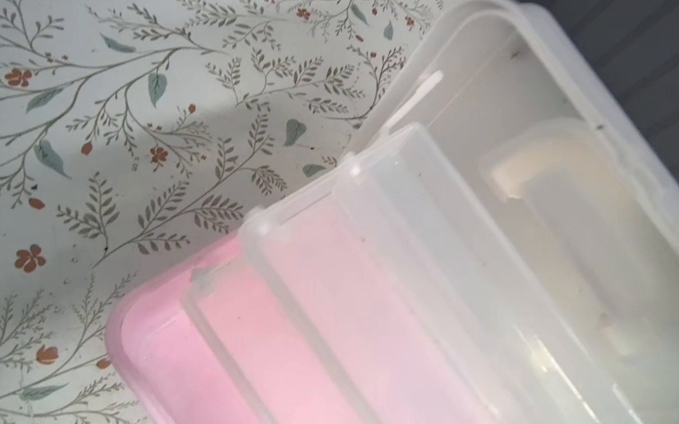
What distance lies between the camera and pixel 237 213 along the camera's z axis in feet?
1.03

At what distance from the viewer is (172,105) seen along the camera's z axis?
332 mm

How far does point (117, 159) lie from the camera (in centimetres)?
29.9

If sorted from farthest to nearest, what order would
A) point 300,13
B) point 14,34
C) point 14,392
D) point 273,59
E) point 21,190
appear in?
1. point 300,13
2. point 273,59
3. point 14,34
4. point 21,190
5. point 14,392

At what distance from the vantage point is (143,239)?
0.928 ft

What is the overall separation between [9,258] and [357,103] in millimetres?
310

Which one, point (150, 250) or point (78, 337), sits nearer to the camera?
point (78, 337)

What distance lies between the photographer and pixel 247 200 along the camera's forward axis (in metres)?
0.32

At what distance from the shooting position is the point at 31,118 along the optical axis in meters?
0.29

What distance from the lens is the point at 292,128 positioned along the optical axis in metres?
0.37

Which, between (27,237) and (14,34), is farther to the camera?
(14,34)

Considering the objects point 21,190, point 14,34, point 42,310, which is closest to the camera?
point 42,310

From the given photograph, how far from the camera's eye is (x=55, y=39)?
0.32m

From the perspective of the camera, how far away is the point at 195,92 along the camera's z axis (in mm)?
344

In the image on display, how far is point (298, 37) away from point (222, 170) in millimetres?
172

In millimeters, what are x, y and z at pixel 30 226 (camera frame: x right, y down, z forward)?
(-206, 10, 262)

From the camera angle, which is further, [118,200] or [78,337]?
[118,200]

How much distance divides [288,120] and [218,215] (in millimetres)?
113

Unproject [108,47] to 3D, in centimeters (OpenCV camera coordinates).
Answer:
(-19.0, -12.6, 33.2)

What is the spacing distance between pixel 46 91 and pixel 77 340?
178 mm

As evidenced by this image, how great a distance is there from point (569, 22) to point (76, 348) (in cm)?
67.8

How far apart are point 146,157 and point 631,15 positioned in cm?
59.1

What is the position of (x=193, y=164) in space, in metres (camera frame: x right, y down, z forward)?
(-0.118, -0.035, 0.318)
